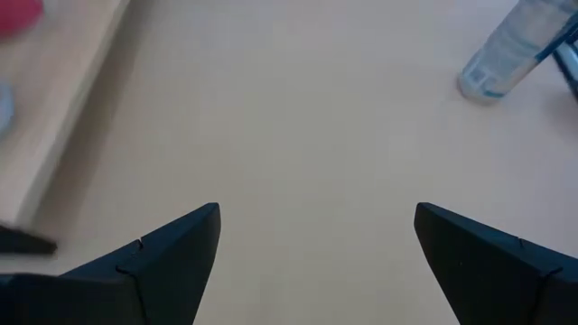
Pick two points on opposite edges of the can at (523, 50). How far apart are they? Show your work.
Actual size ≈ 5.1 cm
Edge pixels: (499, 25), (536, 64)
Size in the image = sqrt((536 - 499)^2 + (64 - 25)^2) = 54 px
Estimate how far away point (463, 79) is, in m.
0.327
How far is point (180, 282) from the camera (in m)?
0.076
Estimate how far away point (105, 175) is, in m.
0.239
